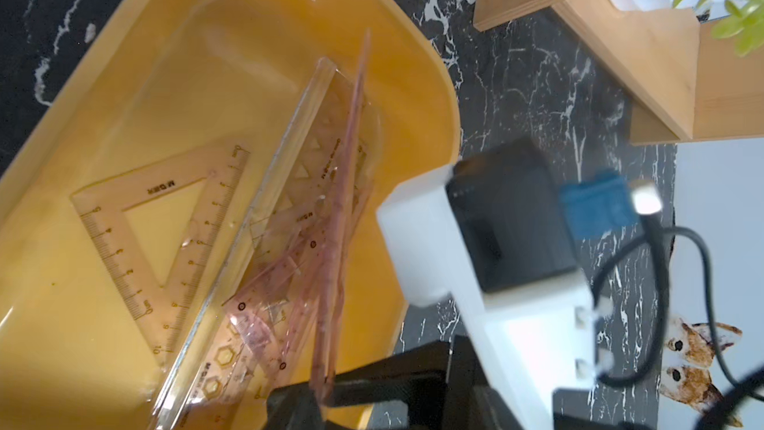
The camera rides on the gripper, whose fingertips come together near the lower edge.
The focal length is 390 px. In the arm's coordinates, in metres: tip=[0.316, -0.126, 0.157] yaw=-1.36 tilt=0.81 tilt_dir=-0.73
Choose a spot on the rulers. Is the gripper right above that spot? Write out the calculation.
Rulers: at (239, 260)
Spot straight below the gripper: (222, 289)
Error right in the picture ≈ 0.009 m
Error up in the picture ≈ 0.013 m
Picture right, in the arm's axes = (cos(yaw), sin(yaw)) = (cos(-1.36), sin(-1.36)) = (0.209, -0.978)
Picture up, in the arm's axes = (-sin(yaw), cos(yaw)) = (0.978, 0.209)
Move = error right * picture right + error up * picture up = 0.009 * (0.209, -0.978) + 0.013 * (0.978, 0.209) = (0.015, -0.006) m
New position = tip + move = (0.316, -0.126) + (0.015, -0.006) = (0.331, -0.132) m
Length of the move = sqrt(0.015^2 + (-0.006)^2) = 0.016 m
Lined up (within 0.02 m)? 0.016 < 0.02, so yes
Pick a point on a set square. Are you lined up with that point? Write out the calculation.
Set square: at (162, 235)
Spot straight below the gripper: (222, 289)
Error right in the picture ≈ -0.026 m
Error up in the picture ≈ 0.029 m
Picture right, in the arm's axes = (cos(yaw), sin(yaw)) = (cos(-1.36), sin(-1.36)) = (0.209, -0.978)
Picture up, in the arm's axes = (-sin(yaw), cos(yaw)) = (0.978, 0.209)
Move = error right * picture right + error up * picture up = -0.026 * (0.209, -0.978) + 0.029 * (0.978, 0.209) = (0.023, 0.031) m
New position = tip + move = (0.316, -0.126) + (0.023, 0.031) = (0.339, -0.095) m
Length of the move = sqrt(0.023^2 + 0.031^2) = 0.039 m
Lined up (within 0.02 m)? 0.039 >= 0.02, so no
